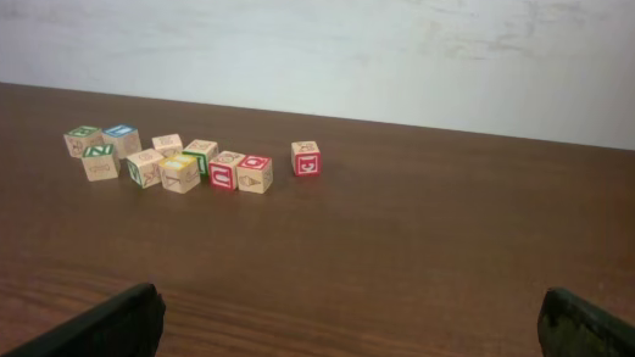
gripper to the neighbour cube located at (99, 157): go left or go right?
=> Easy: left.
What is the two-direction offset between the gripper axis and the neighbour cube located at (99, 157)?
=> The gripper should go 278 mm left and 106 mm down.
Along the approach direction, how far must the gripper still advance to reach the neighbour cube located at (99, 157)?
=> 323 mm.
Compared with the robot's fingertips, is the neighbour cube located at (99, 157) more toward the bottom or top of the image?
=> The neighbour cube located at (99, 157) is closer to the top edge than the robot's fingertips.
